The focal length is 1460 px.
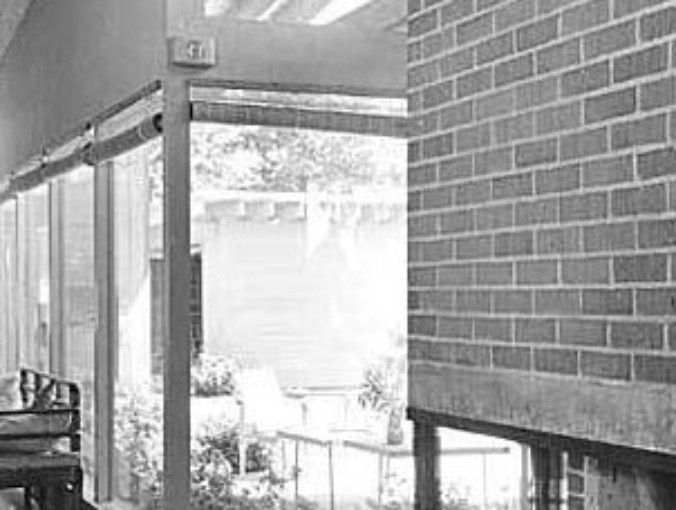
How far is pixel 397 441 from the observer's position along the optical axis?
5.86 meters

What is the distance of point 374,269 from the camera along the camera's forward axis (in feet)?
19.1

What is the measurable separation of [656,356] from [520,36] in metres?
0.95

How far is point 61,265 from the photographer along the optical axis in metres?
7.93

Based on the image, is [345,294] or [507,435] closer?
[507,435]

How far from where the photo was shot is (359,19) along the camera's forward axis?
584 cm

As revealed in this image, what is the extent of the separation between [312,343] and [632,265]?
2.86 meters

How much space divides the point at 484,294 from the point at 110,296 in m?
3.33

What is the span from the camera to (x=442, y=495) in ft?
12.8

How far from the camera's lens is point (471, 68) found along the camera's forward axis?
377cm

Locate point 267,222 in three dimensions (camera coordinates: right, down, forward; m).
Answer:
(-0.28, -0.13, 5.78)

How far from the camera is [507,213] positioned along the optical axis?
3568 millimetres

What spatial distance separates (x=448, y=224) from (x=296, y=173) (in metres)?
1.98

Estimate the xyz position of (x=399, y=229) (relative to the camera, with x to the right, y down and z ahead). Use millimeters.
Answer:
(250, -103, 5919)

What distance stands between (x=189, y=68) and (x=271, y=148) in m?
0.45

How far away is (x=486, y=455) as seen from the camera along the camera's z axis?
4.16 m

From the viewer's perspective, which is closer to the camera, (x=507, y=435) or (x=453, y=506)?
(x=507, y=435)

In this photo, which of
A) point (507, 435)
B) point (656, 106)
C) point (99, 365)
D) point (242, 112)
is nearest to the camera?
point (656, 106)

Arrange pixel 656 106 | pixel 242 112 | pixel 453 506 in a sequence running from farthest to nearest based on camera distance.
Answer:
pixel 242 112, pixel 453 506, pixel 656 106

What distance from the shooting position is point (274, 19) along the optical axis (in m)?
5.71

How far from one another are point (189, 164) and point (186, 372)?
0.81 metres

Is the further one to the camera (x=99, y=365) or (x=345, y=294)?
(x=99, y=365)

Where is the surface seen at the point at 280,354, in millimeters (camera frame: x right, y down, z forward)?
(-224, 393, 5744)
